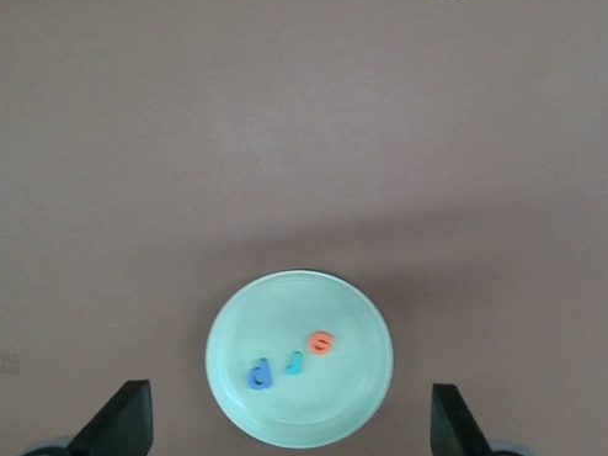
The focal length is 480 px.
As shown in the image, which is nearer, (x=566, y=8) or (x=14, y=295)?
(x=566, y=8)

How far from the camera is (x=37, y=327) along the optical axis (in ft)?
1.789

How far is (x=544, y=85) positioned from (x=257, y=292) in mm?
379

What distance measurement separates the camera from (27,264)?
0.538m

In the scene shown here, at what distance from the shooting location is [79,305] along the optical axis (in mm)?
540

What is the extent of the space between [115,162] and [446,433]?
18.79 inches

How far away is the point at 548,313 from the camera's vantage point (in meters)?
0.517

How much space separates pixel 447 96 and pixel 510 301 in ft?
0.770

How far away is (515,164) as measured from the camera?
50.1 centimetres

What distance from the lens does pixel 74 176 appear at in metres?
0.524

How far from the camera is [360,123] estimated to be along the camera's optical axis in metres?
0.504

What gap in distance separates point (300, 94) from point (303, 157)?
66 mm

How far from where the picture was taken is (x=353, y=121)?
504 millimetres

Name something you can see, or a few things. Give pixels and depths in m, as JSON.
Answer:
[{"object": "green plate", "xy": [300, 414], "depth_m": 0.538}]

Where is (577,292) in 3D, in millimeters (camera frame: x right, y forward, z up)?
(305, 513, -72)

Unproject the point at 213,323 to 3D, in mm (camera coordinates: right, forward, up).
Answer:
(-100, 536, -106)
